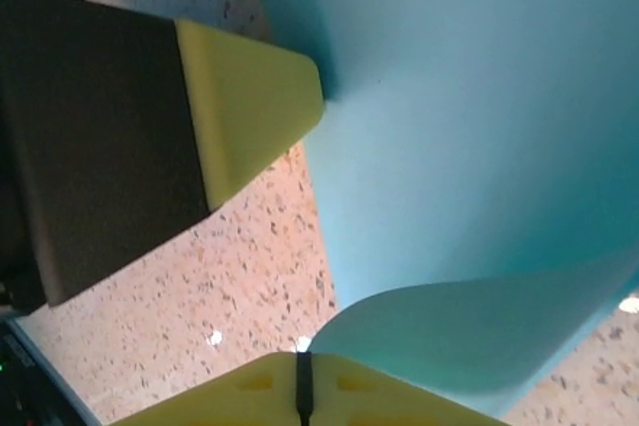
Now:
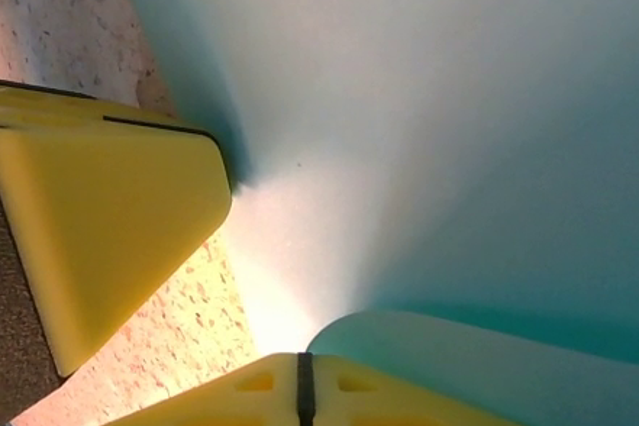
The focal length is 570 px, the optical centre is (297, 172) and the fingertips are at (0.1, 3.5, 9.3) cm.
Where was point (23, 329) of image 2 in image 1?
[187, 171]
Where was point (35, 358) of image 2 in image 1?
[192, 192]
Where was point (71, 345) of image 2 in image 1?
[219, 184]
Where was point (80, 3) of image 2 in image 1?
out of view
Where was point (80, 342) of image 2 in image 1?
[225, 183]
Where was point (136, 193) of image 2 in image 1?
[264, 87]
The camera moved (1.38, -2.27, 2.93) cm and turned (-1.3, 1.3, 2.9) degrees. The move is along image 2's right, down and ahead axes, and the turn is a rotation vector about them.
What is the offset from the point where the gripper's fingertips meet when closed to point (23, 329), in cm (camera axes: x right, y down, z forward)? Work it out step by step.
Match in image 1: (187, 171)
Lens distortion: small
Without the rotation = (187, 171) rotated by (1.3, -1.3, -2.9) degrees = (173, 164)
Shift in y = 164 - 329 = -165 px
Pixels from centre = 164 - 172 = -8 px
Depth = (focal length * move down - pixels from centre * move ahead) / shift = (570 * (-2.27) - (-8) * 2.93) / (-165) = (-1293.9 - (-23.44)) / (-165) = -1270.46 / (-165) = 7.7 cm
Right of the camera = (x - centre x) * depth / focal length = (23 - 297) * 7.7 / 570 = -3.7 cm
Down from the camera = (y - centre y) * depth / focal length = (329 - 172) * 7.7 / 570 = 2.1 cm
Offset = (right, down, depth) - fingertips = (-3.7, 2.1, 7.7) - (0.1, 3.5, 9.3) = (-3.8, -1.4, -1.6) cm
Between the fingers? no
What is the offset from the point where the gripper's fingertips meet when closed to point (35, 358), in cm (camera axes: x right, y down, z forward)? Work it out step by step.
Match in image 1: (192, 192)
Lens distortion: small
Without the rotation = (192, 192) rotated by (1.3, -1.3, -2.9) degrees = (179, 185)
Shift in y = 185 - 358 = -173 px
Pixels from centre = 185 - 172 = 13 px
Depth = (focal length * move down - pixels from centre * move ahead) / shift = (570 * (-2.27) - 13 * 2.93) / (-173) = (-1293.9 - 38.09) / (-173) = -1331.99 / (-173) = 7.7 cm
Right of the camera = (x - centre x) * depth / focal length = (35 - 297) * 7.7 / 570 = -3.5 cm
Down from the camera = (y - centre y) * depth / focal length = (358 - 172) * 7.7 / 570 = 2.5 cm
Offset = (right, down, depth) - fingertips = (-3.5, 2.5, 7.7) - (0.1, 3.5, 9.3) = (-3.6, -1.0, -1.6) cm
Between the fingers? maybe
